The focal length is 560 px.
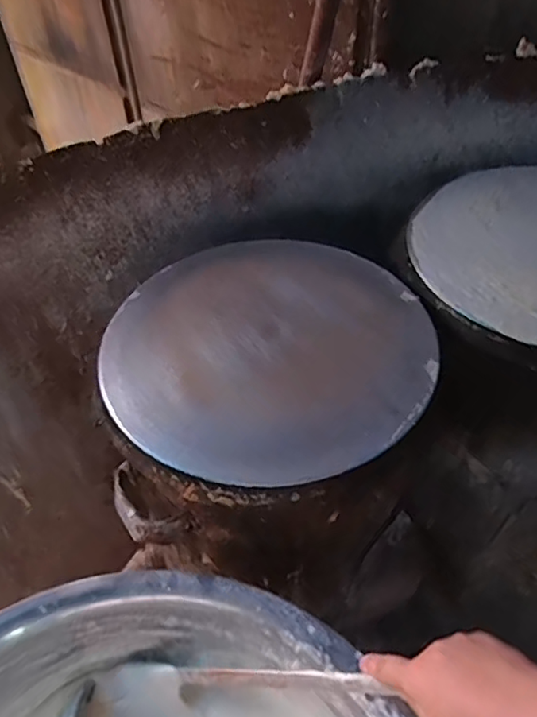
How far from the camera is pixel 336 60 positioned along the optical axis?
103.6 cm

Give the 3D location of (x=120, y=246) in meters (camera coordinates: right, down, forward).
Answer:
(-0.230, -0.175, 0.878)

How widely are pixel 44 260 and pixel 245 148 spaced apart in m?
0.339

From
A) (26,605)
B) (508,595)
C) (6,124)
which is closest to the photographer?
(26,605)

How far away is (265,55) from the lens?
1.140 meters

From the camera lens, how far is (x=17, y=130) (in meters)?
2.144

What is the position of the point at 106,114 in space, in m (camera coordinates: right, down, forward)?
(-0.487, -0.729, 1.692)

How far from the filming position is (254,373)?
60.5cm

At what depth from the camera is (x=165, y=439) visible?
558mm

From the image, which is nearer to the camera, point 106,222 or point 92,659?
point 92,659

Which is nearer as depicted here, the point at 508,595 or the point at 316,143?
the point at 316,143

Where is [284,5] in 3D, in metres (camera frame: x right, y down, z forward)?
(0.030, -0.657, 1.051)

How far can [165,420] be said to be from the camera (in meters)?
0.575

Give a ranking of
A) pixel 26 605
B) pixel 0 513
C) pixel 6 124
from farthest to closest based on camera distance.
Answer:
pixel 6 124 > pixel 0 513 > pixel 26 605

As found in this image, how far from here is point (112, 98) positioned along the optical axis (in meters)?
1.639

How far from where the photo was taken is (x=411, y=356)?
2.064 ft

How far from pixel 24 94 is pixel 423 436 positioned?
196.2 centimetres

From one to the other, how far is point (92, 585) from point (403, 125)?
31.57 inches

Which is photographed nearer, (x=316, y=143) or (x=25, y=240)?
(x=25, y=240)

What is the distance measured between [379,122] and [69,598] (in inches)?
31.31

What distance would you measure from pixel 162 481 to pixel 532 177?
2.248ft

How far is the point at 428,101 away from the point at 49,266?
2.101ft

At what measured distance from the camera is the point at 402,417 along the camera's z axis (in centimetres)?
56.8
